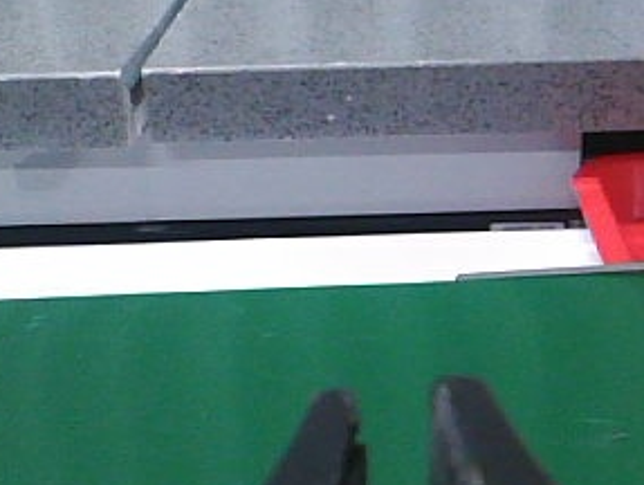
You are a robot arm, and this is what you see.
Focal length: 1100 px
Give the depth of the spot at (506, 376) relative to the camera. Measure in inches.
The spot at (506, 376) sits about 12.9 in away.
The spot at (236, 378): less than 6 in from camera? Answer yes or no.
No.
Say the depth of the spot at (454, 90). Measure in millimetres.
Around 512 mm.
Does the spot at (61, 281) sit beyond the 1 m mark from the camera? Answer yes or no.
No.
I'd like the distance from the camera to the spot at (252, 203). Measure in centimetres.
That's 56.9 cm.
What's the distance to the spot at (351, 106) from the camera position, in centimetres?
The camera is 52.0 cm from the spot at (351, 106).
